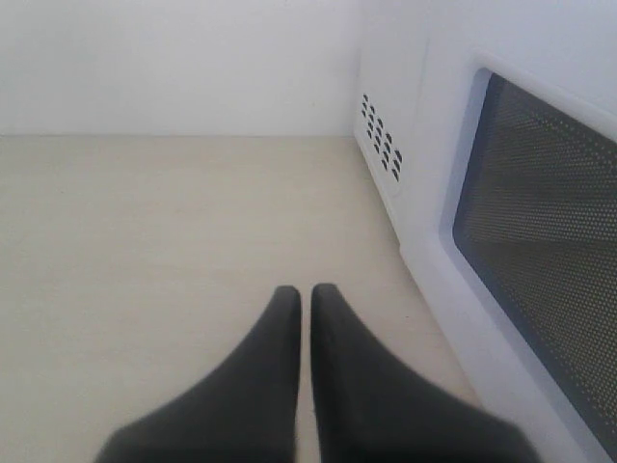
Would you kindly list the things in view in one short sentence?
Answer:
In view are a beige floor surface, white walls, a group of small vent holes, a dark mesh panel and a dark gripper.
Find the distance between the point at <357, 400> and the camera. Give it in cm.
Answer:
6.5
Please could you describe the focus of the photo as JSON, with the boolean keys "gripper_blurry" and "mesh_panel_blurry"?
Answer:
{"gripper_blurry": true, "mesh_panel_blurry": false}
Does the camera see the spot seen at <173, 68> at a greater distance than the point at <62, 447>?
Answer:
Yes
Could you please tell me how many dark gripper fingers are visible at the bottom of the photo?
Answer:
There are two dark gripper fingers visible.
